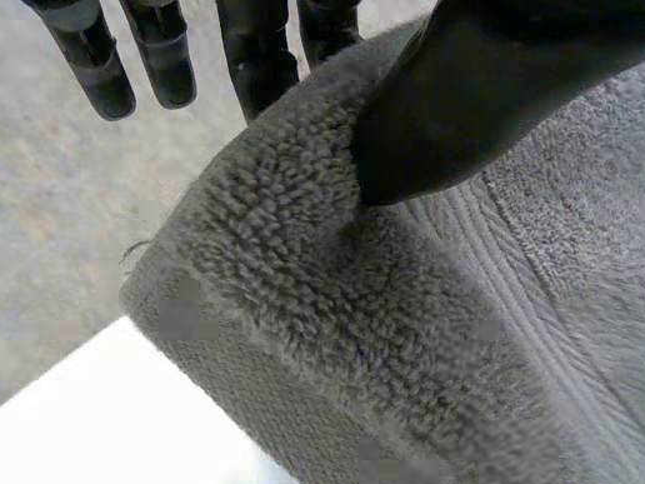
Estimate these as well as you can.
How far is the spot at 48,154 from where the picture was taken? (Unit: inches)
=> 22.1 in
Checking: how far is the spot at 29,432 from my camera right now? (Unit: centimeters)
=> 49.2 cm
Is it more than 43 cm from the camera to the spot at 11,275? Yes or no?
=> yes
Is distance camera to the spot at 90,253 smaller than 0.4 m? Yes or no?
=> no
